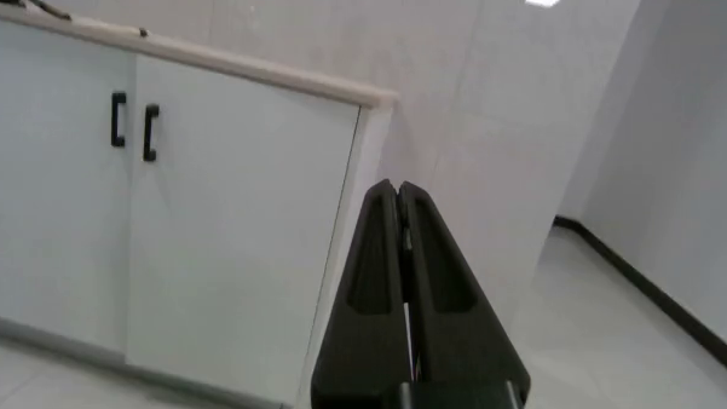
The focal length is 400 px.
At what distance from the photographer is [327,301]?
733mm

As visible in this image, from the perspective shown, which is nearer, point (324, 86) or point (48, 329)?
point (324, 86)

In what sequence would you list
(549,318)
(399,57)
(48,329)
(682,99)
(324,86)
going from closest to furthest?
(324,86) → (48,329) → (399,57) → (549,318) → (682,99)

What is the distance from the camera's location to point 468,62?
3.868 feet

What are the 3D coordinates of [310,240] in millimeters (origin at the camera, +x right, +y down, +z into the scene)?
(-95, 66, 713)

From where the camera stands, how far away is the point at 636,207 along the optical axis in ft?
7.70

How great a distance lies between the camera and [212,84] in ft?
2.23

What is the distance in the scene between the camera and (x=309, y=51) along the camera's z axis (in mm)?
1250

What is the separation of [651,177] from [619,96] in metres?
0.59

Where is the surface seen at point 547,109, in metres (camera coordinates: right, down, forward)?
(0.554, -0.285, 1.177)

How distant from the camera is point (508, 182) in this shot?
1251 millimetres

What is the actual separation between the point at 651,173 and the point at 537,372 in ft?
5.49

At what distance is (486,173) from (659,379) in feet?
3.27

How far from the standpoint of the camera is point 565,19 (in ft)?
3.63

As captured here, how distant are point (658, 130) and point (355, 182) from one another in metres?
2.44

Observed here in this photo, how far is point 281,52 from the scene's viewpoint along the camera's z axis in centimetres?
125.2

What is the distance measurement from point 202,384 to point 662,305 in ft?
7.05

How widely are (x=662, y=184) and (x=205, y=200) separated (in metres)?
2.47

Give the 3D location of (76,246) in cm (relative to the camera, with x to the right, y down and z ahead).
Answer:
(-59.4, 8.7, 82.3)

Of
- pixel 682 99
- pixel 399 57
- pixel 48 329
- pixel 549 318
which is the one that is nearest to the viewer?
pixel 48 329

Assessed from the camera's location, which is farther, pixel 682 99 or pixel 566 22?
pixel 682 99

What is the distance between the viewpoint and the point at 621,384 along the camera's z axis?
1335 millimetres

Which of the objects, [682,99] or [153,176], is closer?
[153,176]
